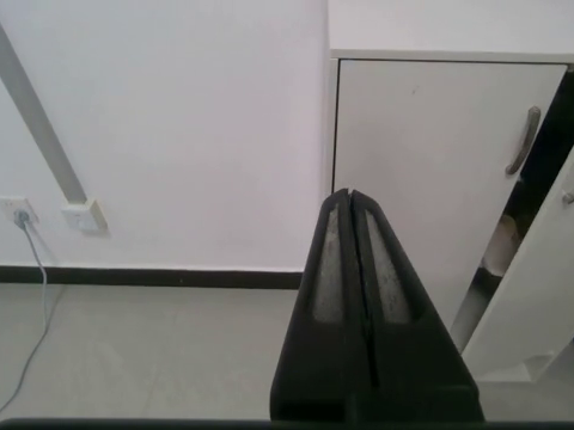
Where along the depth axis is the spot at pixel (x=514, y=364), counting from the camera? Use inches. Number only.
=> 31.6
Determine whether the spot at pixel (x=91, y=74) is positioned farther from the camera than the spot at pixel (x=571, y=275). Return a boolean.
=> True
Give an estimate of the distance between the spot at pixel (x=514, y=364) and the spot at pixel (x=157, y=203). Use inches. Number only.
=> 34.7
